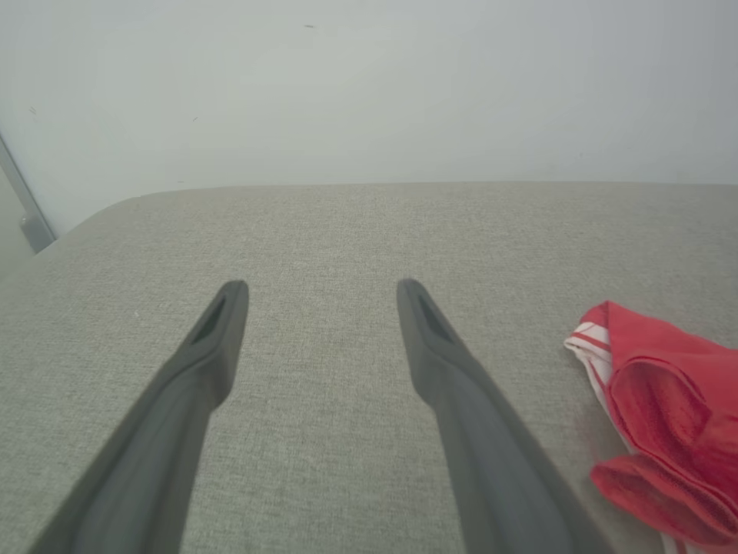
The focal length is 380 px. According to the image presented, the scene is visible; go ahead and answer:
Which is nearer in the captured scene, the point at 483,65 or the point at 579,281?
the point at 579,281

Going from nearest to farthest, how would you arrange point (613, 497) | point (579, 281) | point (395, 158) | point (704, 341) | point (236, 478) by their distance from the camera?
1. point (613, 497)
2. point (236, 478)
3. point (704, 341)
4. point (579, 281)
5. point (395, 158)

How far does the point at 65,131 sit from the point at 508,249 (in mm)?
785

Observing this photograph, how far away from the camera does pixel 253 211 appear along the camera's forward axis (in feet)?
1.32

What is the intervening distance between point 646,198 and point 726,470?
32.6 centimetres

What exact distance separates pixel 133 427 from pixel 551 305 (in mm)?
254

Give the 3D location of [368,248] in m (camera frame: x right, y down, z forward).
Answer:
(0.000, -0.024, 0.321)

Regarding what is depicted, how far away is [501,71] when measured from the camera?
0.55m

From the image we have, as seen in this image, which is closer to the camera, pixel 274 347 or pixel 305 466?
pixel 305 466

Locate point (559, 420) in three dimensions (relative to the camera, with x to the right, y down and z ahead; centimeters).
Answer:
(9.5, 7.2, 19.7)

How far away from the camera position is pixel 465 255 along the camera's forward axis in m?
0.31

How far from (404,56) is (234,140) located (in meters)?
0.31

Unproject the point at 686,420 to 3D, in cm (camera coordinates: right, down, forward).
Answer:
(12.6, 5.7, 15.6)

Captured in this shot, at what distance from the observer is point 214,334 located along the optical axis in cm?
8.1

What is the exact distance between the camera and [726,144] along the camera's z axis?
1.939ft

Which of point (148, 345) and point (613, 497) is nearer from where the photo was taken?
point (613, 497)

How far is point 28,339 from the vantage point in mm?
253

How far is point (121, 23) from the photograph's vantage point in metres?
0.52

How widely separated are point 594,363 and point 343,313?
147 millimetres

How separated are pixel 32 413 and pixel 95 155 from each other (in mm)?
639

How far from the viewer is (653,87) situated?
1.803ft

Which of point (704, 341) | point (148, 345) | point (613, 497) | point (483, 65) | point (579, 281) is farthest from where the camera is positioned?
point (483, 65)

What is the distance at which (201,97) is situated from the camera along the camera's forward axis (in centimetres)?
58.6
